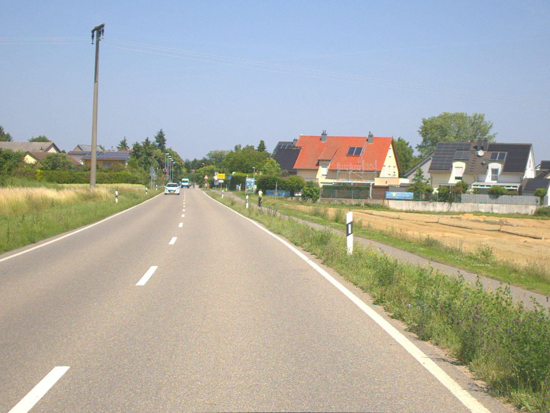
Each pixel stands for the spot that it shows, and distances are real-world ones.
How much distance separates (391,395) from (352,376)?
2.78 ft

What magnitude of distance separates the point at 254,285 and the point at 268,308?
3.10 metres

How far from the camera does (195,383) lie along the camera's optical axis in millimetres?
9053

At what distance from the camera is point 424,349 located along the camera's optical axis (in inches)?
438

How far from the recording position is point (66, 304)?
48.0 feet

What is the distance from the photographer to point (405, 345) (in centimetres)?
1133

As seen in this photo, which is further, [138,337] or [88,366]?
[138,337]

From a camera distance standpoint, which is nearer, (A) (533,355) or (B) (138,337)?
(A) (533,355)

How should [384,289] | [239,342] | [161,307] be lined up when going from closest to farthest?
[239,342]
[161,307]
[384,289]

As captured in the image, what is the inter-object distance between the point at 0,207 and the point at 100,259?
19.8m

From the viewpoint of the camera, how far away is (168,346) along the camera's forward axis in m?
11.2

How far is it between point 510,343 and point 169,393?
10.6 ft

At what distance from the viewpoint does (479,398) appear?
338 inches

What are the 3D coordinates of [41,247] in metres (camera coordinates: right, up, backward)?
(-5.25, -0.93, -26.55)

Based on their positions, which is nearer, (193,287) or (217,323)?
(217,323)

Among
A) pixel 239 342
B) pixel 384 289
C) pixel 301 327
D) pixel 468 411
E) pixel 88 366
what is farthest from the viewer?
pixel 384 289

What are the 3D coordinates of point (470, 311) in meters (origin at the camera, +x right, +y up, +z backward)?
(2.02, -1.07, -12.12)

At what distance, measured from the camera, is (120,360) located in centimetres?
1024

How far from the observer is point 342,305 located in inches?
604

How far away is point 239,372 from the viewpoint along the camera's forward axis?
9599 mm

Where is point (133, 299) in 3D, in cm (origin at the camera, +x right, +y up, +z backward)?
(-185, -120, -1544)

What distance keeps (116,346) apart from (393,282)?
6492 millimetres

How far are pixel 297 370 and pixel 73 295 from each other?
22.7 ft
